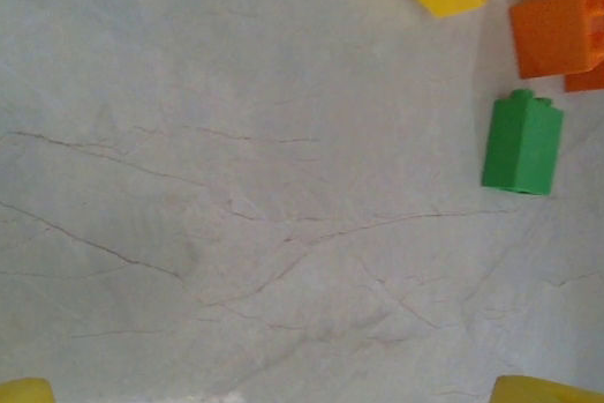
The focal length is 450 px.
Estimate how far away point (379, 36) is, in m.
0.157
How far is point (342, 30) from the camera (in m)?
0.148
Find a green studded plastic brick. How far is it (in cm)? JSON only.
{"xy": [523, 142], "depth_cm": 18.7}
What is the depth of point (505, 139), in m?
0.192
